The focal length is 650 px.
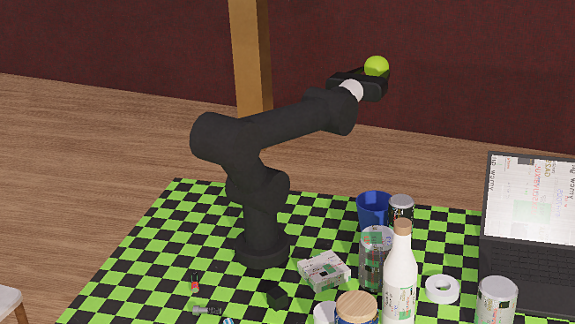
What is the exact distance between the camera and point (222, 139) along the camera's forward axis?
1142mm

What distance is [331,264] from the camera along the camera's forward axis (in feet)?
4.325

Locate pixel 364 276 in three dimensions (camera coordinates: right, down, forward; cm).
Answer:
(15.1, 22.5, 126.6)

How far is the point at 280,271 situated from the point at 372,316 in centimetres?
32.5

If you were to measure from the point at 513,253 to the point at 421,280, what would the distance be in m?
0.214

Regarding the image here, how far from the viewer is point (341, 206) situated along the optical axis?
1551mm

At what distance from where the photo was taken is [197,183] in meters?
1.673

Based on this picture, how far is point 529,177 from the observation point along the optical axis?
1367 mm

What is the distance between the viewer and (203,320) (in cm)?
123.5

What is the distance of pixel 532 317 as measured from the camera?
1.196 meters

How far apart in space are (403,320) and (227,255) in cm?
42.9

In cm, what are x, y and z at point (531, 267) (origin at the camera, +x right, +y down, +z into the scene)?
(49.8, 21.6, 129.9)

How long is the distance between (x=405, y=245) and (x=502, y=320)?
0.210m

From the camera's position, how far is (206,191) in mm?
1637
